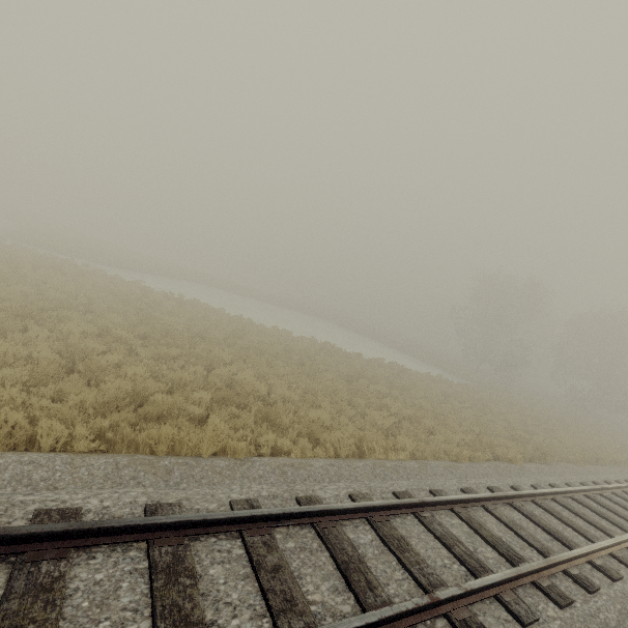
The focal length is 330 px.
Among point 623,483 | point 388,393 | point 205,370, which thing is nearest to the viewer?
point 205,370

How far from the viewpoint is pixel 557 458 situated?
46.3 feet

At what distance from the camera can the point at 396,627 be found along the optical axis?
359 centimetres

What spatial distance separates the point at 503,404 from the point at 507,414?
4.70m

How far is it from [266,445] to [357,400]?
549 cm

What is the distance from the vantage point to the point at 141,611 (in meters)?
3.04

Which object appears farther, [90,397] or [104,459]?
[90,397]

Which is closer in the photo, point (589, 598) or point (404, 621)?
point (404, 621)

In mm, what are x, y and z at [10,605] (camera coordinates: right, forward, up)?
(-2413, 2731, -2327)

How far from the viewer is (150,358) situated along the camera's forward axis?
10.8 meters

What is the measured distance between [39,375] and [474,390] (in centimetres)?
2756

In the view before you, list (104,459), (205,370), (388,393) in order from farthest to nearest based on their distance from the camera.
1. (388,393)
2. (205,370)
3. (104,459)

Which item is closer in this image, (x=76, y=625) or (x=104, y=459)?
(x=76, y=625)

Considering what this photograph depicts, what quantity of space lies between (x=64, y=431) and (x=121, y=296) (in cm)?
1249

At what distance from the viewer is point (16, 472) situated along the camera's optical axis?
4265 mm

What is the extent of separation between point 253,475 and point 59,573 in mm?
3021

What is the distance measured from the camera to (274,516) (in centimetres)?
447

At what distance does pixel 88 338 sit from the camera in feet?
33.0

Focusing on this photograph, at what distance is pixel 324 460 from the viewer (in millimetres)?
7194

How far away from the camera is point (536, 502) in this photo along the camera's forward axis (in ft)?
26.3
